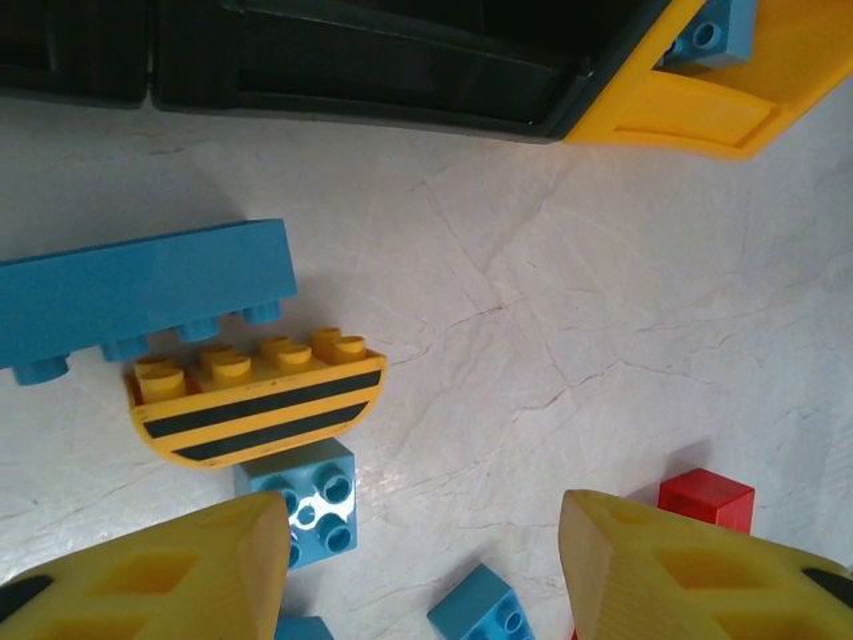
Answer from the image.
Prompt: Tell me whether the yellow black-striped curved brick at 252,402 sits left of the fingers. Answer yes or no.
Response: Yes

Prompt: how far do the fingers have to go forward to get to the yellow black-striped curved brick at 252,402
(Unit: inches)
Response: 1.5

